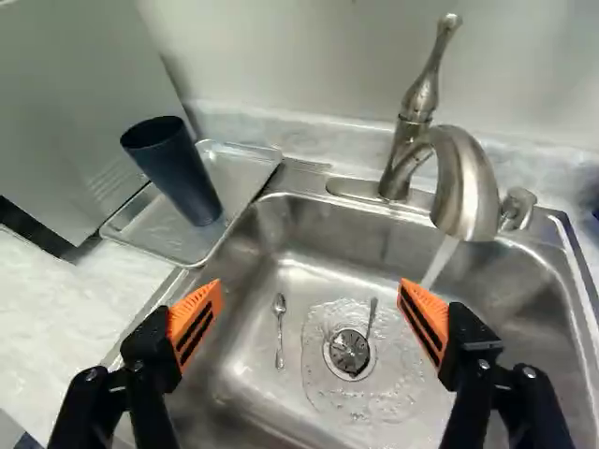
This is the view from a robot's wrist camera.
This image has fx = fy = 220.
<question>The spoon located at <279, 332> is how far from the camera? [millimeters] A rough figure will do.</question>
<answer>511 millimeters.</answer>
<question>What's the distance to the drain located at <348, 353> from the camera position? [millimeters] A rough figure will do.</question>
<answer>485 millimeters.</answer>
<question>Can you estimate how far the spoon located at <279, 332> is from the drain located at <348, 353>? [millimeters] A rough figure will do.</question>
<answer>158 millimeters.</answer>
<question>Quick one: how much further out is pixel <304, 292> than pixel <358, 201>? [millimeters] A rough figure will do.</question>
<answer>116 millimeters.</answer>
